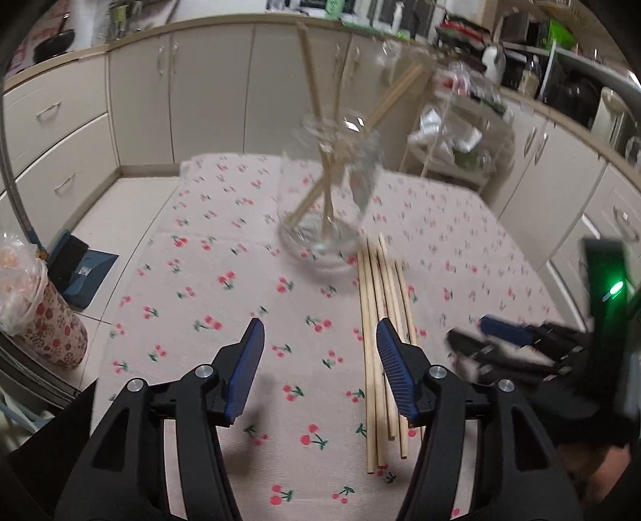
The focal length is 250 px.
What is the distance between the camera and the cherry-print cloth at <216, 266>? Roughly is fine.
Around 19 cm.
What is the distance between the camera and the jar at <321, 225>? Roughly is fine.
Around 21 cm.
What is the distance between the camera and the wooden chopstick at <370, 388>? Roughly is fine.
Around 15 cm.
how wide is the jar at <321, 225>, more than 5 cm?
Yep.
